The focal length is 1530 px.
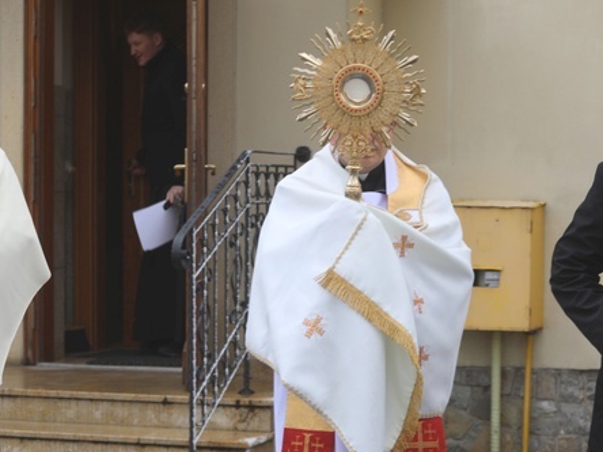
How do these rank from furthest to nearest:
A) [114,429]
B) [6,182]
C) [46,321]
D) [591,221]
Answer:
[46,321] > [114,429] > [6,182] > [591,221]

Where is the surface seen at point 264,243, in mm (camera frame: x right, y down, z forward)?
(-132, 62, 5382)

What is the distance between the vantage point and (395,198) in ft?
17.7

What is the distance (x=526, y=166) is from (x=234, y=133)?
1.79 meters

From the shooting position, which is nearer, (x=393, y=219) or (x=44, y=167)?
(x=393, y=219)

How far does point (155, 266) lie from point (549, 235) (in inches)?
101

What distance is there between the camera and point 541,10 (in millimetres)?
9343

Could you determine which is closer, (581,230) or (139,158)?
(581,230)

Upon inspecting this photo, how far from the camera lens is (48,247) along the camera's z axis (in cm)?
1005

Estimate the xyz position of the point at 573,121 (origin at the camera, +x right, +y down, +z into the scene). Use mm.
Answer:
(1640, -630, 9293)

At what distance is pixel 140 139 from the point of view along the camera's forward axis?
11.2m

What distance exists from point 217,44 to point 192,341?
214 centimetres

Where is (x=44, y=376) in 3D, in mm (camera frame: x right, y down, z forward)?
(-1556, 912, 9180)

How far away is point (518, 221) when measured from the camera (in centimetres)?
912

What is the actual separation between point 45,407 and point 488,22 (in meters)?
3.56

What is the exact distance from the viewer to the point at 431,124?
956 centimetres

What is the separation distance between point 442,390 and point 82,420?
11.9 feet

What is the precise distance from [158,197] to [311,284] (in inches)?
194

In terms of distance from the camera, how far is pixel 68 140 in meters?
10.6

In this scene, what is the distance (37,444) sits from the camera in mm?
8276

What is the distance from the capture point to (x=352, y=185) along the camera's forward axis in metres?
5.26

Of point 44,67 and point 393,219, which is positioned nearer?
point 393,219

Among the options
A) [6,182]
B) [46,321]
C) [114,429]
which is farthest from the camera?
[46,321]
